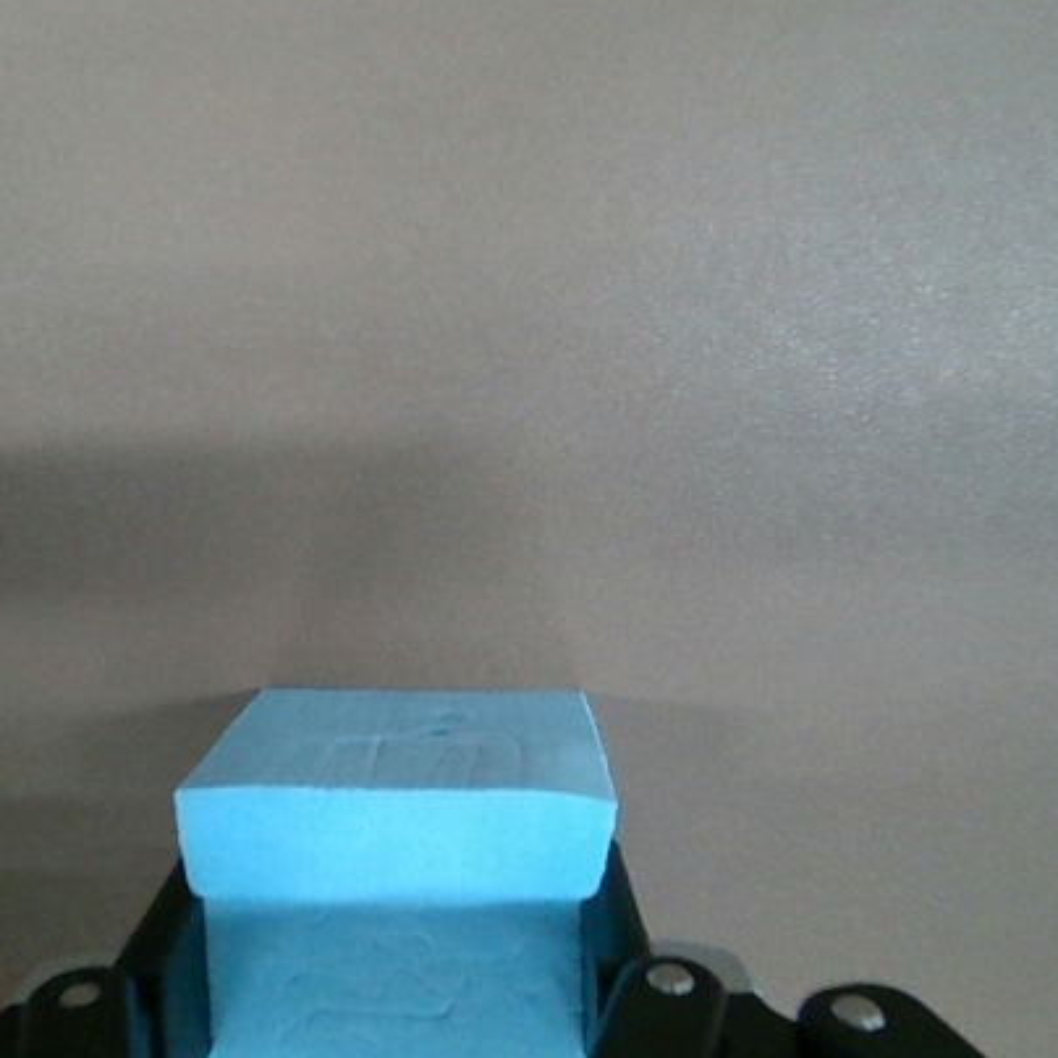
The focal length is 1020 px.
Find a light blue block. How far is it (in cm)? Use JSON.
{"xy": [336, 797], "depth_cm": 13.2}
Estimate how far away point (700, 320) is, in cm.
18.4
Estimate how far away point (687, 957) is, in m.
0.119
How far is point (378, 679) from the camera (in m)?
0.192
